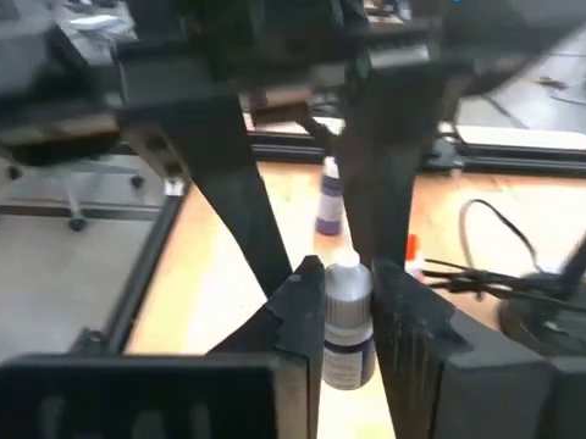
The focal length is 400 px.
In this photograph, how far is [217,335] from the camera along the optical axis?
370 millimetres

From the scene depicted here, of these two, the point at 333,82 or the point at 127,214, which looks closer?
the point at 333,82

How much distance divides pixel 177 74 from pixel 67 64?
0.026 meters

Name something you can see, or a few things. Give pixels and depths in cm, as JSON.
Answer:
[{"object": "white-capped dropper bottle", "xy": [344, 320], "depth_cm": 9.7}]

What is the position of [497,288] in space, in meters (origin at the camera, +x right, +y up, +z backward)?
(0.199, -0.067, -0.380)

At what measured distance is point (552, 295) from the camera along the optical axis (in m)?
0.369

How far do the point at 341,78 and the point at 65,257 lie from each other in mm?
1754

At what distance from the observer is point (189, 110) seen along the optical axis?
4.01 inches

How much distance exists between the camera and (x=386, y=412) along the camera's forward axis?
31.8 centimetres

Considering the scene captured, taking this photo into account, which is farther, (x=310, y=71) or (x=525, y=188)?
(x=525, y=188)

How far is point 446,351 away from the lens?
0.060 metres

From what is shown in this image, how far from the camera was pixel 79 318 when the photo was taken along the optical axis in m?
1.361

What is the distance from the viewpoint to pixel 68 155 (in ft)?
0.433

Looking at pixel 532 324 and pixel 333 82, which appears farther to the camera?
pixel 532 324

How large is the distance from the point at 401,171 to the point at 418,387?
2.65 inches

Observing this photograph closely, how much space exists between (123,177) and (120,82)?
85.69 inches

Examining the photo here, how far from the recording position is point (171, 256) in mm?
454

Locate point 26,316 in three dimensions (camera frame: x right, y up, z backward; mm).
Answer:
(-906, -330, -1363)
